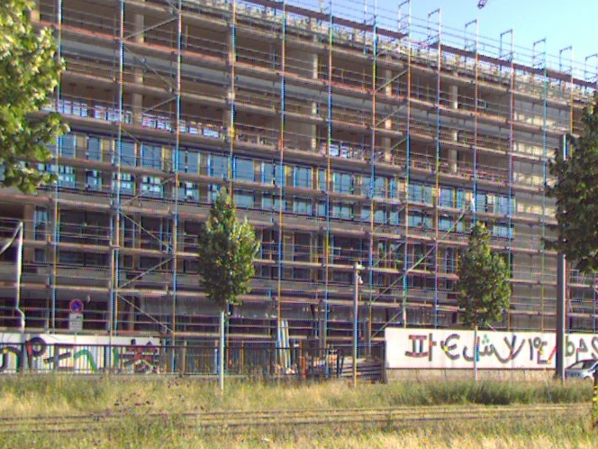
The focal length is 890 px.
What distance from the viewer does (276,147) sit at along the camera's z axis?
50.5 meters

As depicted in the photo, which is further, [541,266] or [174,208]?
[541,266]

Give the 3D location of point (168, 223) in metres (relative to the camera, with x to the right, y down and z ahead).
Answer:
(-6.93, 0.01, 48.23)

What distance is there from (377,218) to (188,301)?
1245cm

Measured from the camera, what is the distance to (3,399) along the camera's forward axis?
2034 centimetres

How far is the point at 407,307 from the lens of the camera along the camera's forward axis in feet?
183

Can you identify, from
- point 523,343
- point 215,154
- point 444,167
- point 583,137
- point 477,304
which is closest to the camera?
point 583,137

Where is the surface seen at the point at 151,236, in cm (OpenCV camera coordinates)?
(-762, 68, 4694)

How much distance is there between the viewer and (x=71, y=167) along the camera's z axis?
151 ft

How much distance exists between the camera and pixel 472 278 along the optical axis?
105 ft

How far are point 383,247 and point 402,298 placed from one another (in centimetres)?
359

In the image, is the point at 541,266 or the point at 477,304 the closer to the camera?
the point at 477,304

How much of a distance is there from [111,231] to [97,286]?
107 inches

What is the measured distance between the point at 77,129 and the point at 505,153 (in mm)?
29702

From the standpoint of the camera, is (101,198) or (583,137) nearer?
(583,137)

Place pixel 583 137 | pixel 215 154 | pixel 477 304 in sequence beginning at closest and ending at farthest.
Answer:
pixel 583 137 → pixel 477 304 → pixel 215 154

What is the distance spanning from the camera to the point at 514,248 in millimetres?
61156

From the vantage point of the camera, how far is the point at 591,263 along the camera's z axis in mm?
14216

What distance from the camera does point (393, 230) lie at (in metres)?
53.9

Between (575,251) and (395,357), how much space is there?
1317 inches

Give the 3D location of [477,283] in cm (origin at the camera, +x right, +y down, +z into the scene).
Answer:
(657, 210, 3227)

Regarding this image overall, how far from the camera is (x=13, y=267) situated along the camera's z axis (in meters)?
42.2

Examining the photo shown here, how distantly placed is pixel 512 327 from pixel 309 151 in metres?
15.4
